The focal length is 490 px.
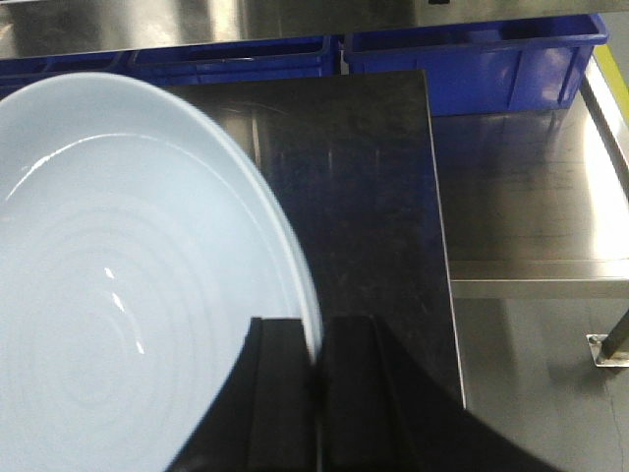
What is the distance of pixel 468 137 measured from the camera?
1.030 meters

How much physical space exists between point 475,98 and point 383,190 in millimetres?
722

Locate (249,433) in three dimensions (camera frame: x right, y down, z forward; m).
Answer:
(-0.011, 0.034, 0.079)

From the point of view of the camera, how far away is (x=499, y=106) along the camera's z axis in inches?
40.70

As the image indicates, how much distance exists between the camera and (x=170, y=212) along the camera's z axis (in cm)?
16.5

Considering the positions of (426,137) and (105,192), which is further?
(426,137)

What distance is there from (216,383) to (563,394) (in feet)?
3.665

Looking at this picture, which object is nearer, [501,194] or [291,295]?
[291,295]

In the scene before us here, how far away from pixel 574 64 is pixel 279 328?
1.030m

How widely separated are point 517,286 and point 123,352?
0.723 metres

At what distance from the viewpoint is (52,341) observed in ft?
0.565

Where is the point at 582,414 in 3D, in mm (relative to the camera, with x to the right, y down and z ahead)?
(556, 410, 1027)

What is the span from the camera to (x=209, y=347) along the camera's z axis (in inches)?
6.10

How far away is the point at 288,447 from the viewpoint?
3.00 inches

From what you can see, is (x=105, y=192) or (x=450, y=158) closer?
(x=105, y=192)

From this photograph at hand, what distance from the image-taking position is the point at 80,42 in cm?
49.2

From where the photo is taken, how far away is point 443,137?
3.413ft
